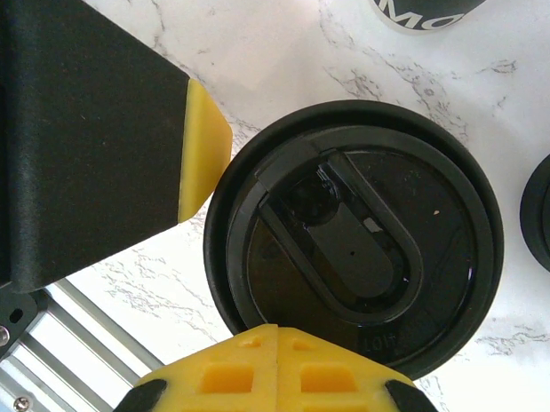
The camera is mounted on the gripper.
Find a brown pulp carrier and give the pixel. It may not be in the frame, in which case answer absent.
absent

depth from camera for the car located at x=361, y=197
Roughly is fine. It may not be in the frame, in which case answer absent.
absent

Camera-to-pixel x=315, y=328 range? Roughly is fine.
That's 94 mm.

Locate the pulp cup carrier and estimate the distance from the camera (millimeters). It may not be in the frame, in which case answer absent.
absent

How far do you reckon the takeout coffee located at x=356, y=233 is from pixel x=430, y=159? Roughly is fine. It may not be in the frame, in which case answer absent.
Somewhere around 26 mm.

